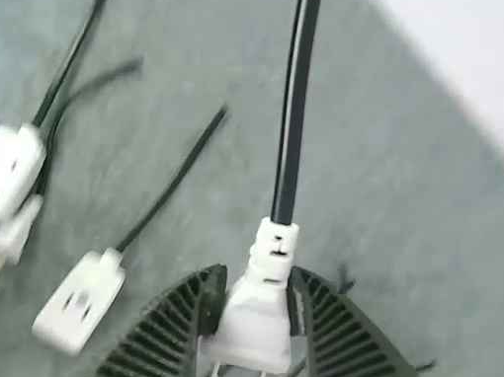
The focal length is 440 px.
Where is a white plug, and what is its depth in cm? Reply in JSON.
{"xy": [250, 339], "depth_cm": 11.4}
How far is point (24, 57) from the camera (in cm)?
29.7
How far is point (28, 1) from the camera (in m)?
0.306
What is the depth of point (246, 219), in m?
0.326
